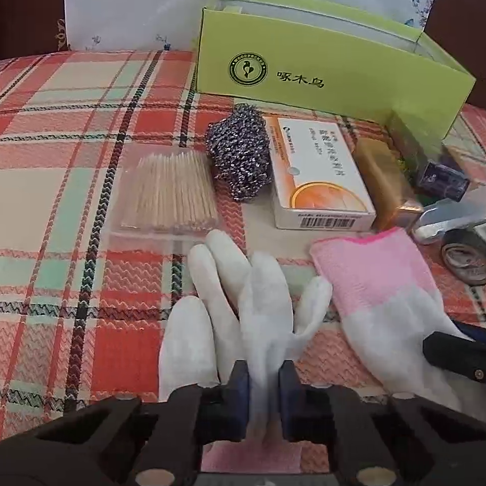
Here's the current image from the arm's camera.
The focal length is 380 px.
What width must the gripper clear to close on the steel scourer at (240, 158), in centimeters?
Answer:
approximately 3.9 centimeters
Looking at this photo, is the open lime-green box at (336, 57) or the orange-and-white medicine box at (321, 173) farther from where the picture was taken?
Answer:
the open lime-green box
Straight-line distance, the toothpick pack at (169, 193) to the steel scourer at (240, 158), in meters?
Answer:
approximately 0.050 meters
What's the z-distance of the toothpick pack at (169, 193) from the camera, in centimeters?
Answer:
approximately 23.2 centimeters
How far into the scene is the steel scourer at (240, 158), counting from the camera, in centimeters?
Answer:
approximately 23.0 centimeters
